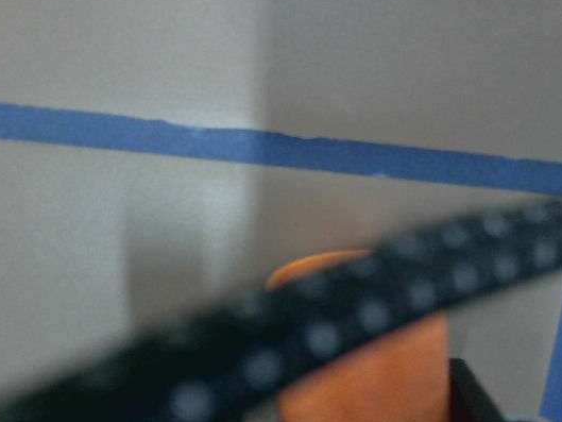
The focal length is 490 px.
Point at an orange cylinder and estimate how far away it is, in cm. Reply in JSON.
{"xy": [377, 404], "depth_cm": 13.8}
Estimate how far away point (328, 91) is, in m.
0.15
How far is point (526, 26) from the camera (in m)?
0.15
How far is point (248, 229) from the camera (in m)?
0.15
